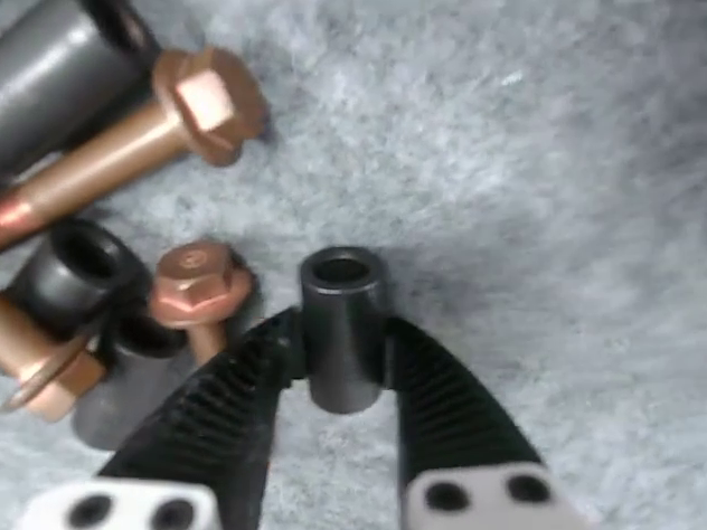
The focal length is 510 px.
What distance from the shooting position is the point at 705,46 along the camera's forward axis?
92 millimetres

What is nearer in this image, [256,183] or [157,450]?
[157,450]

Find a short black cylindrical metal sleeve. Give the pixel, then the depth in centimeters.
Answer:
(343, 304), 10.4 centimeters

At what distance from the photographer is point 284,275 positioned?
12.0 cm

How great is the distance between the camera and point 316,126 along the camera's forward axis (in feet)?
0.333

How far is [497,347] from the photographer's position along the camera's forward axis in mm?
129

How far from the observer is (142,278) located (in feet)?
0.398

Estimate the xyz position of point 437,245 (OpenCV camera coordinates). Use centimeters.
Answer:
(1.9, -0.4, 11.5)

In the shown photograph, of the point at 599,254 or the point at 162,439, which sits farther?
the point at 599,254

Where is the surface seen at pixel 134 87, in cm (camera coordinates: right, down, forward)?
(-4.3, -3.5, 9.8)

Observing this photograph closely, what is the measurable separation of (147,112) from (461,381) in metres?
0.081

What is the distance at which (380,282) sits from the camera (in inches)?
4.31

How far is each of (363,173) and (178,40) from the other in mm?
43

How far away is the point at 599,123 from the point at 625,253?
0.032 m

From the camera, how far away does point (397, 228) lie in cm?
11.3

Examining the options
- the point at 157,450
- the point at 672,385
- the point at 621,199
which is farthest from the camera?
the point at 672,385

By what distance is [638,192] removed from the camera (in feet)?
0.351

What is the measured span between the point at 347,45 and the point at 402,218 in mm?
37
